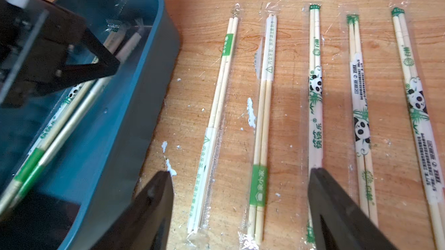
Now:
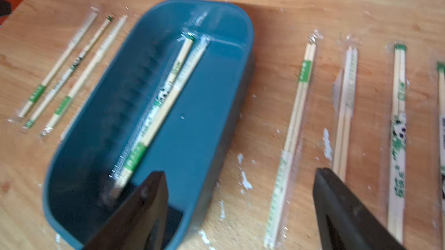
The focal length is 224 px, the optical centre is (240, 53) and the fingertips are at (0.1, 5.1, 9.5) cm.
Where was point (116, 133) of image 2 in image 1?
[26, 144]
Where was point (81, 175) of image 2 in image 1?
out of view
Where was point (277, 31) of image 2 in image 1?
[201, 11]
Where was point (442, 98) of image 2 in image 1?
[352, 47]
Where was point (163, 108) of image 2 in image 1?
[71, 104]
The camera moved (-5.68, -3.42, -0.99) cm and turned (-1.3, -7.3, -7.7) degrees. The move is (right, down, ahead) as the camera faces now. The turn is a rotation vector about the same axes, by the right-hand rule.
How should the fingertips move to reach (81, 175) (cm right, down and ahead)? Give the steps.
In image 1: out of view, so can't triangulate
Estimated depth ≈ 24.6 cm
Right of the camera ≈ -17.5 cm
Down from the camera ≈ 12.5 cm
From the fingertips = (right, down, depth) - fingertips = (-17.5, 12.5, 24.6) - (0.1, 5.1, 9.5) = (-17.6, 7.4, 15.1) cm
Between the fingers? no
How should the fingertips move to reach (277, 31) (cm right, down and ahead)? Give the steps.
In image 1: (201, 11)
Lens distortion: small
With the camera's turn undone = (201, 11) rotated by (1.3, 7.3, 7.7) degrees = (236, 3)
Shift in x = 236 - 277 = -41 px
Pixels from centre = 236 - 240 = -4 px
Depth = (focal length * move right - pixels from centre * move ahead) / shift = (224 * (-5.68) - (-4) * (-0.99)) / (-41) = (-1272.32 - 3.96) / (-41) = -1276.28 / (-41) = 31.1 cm
Right of the camera = (x - centre x) * depth / focal length = (277 - 240) * 31.1 / 224 = 5.1 cm
Down from the camera = (y - centre y) * depth / focal length = (31 - 53) * 31.1 / 224 = -3.1 cm
From the fingertips = (right, down, depth) - fingertips = (5.1, -3.1, 31.1) - (0.1, 5.1, 9.5) = (5.0, -8.2, 21.6) cm
Between the fingers? no
